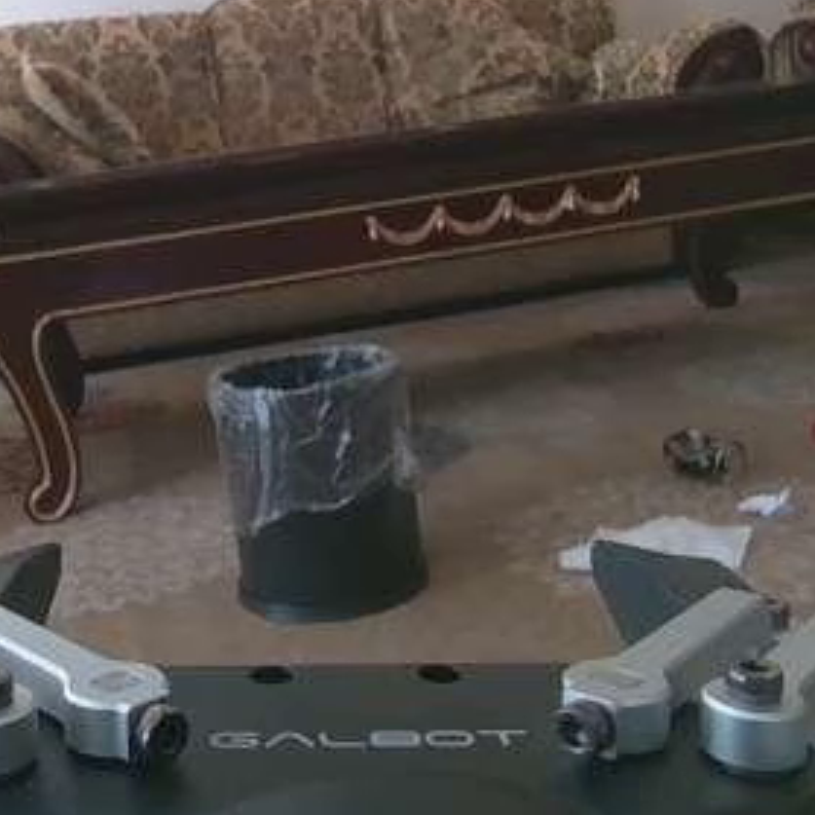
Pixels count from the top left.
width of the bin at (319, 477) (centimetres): 21
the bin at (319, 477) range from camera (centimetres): 123
